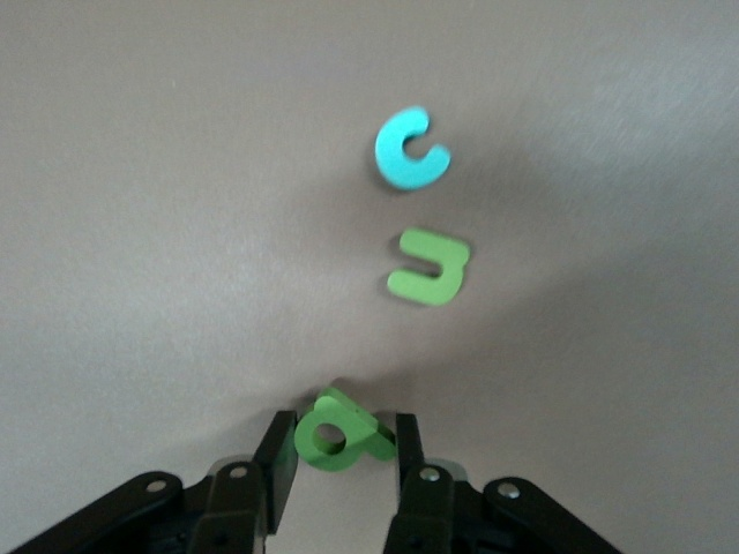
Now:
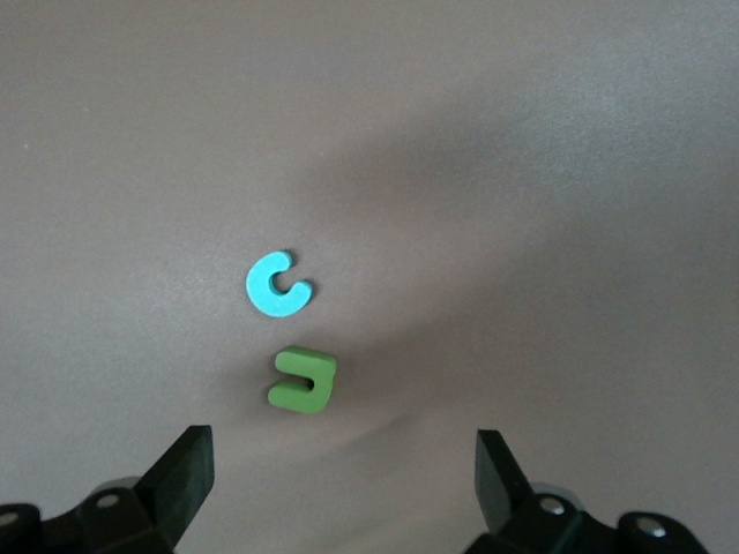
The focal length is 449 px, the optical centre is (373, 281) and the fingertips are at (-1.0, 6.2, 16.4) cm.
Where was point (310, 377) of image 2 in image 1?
[439, 262]
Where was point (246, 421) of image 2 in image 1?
[356, 313]
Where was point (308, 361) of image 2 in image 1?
[439, 243]
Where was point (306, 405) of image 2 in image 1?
[431, 295]
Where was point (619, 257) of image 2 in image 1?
out of view
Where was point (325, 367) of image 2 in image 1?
[456, 251]
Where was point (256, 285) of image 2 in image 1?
[386, 149]
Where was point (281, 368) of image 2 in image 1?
[406, 250]
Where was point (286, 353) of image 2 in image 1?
[414, 233]
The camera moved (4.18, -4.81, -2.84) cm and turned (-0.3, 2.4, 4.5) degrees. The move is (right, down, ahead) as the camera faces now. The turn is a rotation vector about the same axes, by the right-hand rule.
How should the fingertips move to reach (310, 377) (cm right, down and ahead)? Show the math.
In image 1: (439, 262)
Lens distortion: small
With the camera's turn undone = (439, 262) rotated by (0.3, -2.4, -4.5) degrees = (418, 255)
Shift in y = 255 - 377 = -122 px
Pixels from centre = 255 - 281 = -26 px
Depth = (focal length × move down - pixels from centre × move ahead) / shift = (449 × (-4.81) - (-26) × (-2.84)) / (-122) = (-2159.69 - 73.84) / (-122) = -2233.53 / (-122) = 18.3 cm
Right of the camera = (x - centre x) × depth / focal length = (310 - 373) × 18.3 / 449 = -2.6 cm
Down from the camera = (y - centre y) × depth / focal length = (377 - 281) × 18.3 / 449 = 3.9 cm
Offset = (right, down, depth) - fingertips = (-2.6, 3.9, 18.3) - (-1.0, 6.2, 16.4) = (-1.6, -2.3, 1.9) cm
Between the fingers? no
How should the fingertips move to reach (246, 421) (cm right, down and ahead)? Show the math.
In image 1: (356, 313)
Lens distortion: small
With the camera's turn undone = (356, 313) rotated by (0.3, -2.4, -4.5) degrees = (340, 313)
Shift in y = 313 - 421 = -108 px
Pixels from centre = 313 - 281 = 32 px
Depth = (focal length × move down - pixels from centre × move ahead) / shift = (449 × (-4.81) - 32 × (-2.84)) / (-108) = (-2159.69 - (-90.88)) / (-108) = -2068.81 / (-108) = 19.2 cm
Right of the camera = (x - centre x) × depth / focal length = (246 - 373) × 19.2 / 449 = -5.4 cm
Down from the camera = (y - centre y) × depth / focal length = (421 - 281) × 19.2 / 449 = 6.0 cm
Offset = (right, down, depth) - fingertips = (-5.4, 6.0, 19.2) - (-1.0, 6.2, 16.4) = (-4.4, -0.2, 2.8) cm
Between the fingers? no
